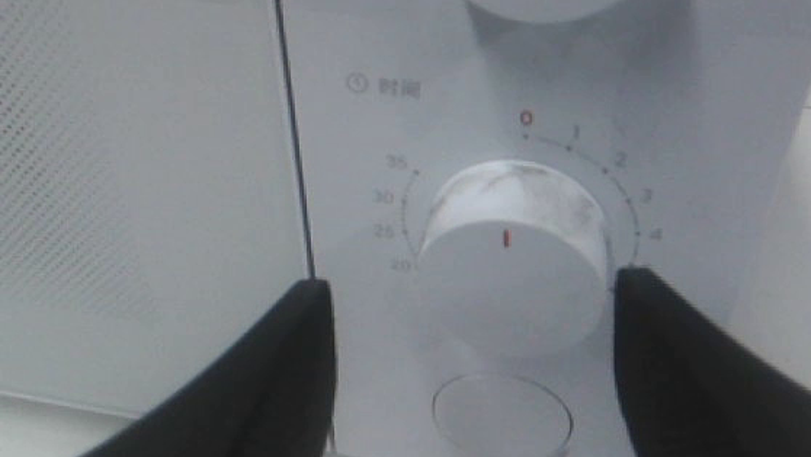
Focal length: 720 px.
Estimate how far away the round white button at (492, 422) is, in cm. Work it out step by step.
Actual size ≈ 3.5 cm
Opposite edges: (435, 422), (571, 422)
Apparent size = 571 − 435 = 136 px
Distance = focal length × actual size ÷ apparent size = 720 × 3.5 ÷ 136 = 18.5 cm
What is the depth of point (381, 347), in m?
0.174
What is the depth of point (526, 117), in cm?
13.2
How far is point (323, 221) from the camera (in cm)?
15.4
